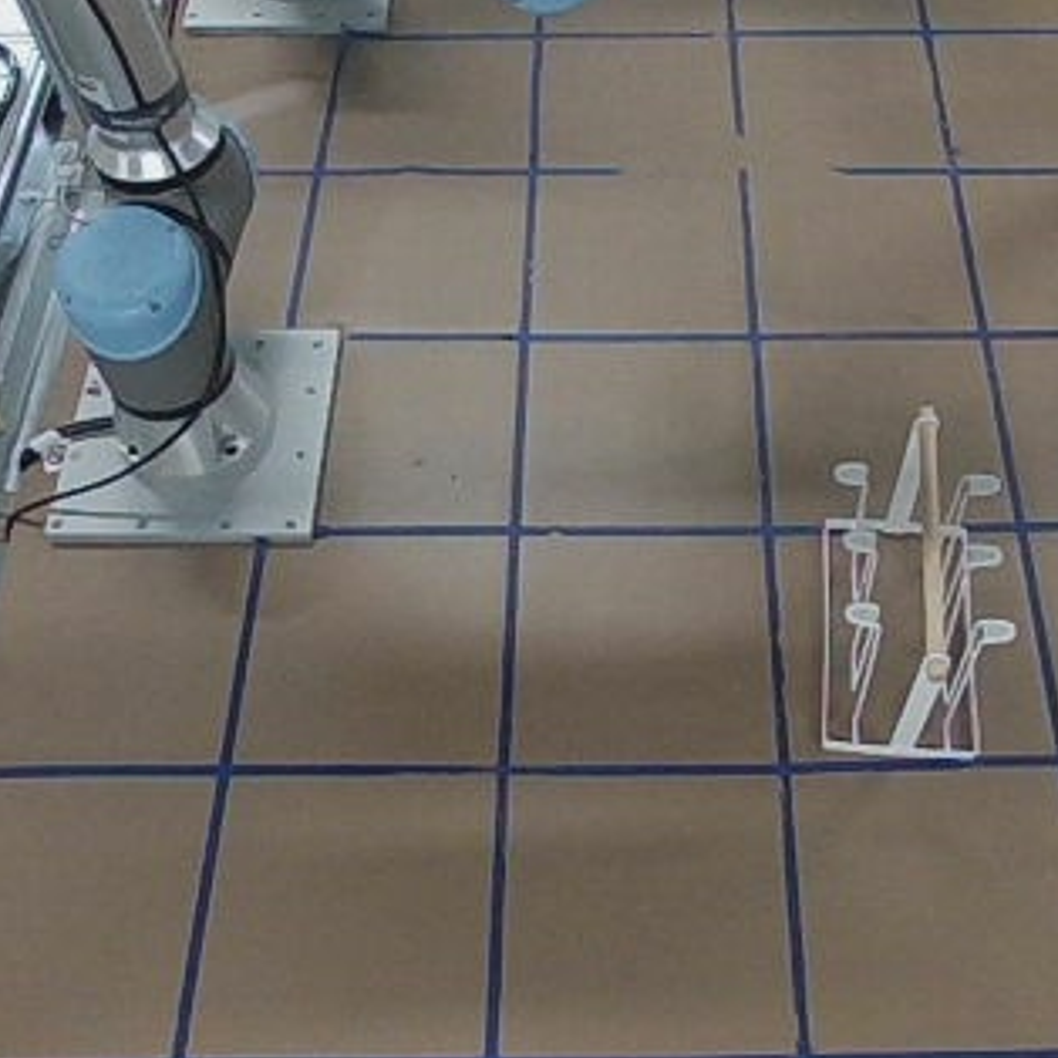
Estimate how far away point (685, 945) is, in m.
0.99
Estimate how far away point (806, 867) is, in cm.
101.7
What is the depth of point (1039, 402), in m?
1.25
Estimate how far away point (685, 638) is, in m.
1.12
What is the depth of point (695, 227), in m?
1.38
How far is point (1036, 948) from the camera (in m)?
0.98
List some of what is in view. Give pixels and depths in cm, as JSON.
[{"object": "white wire cup rack", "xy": [897, 628], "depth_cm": 111.9}]
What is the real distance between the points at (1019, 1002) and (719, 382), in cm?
64.8
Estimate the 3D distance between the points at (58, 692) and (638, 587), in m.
0.52
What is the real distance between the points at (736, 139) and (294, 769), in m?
0.88
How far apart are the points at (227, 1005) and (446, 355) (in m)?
0.66
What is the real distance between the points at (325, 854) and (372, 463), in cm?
39.4
